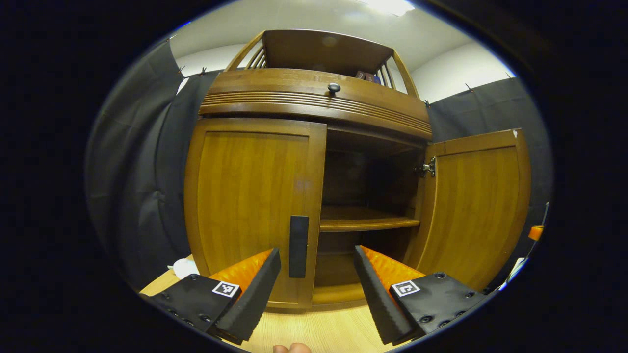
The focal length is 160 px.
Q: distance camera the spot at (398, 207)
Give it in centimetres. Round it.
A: 44 cm
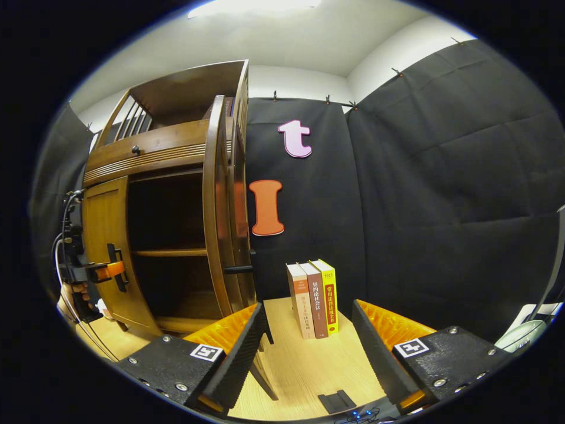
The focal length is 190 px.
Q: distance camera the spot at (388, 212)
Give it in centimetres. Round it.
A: 93 cm
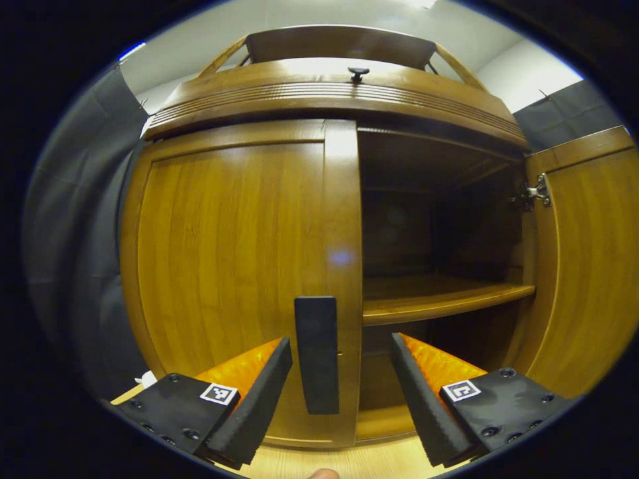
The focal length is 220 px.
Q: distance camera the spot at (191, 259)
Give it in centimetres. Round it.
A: 18 cm
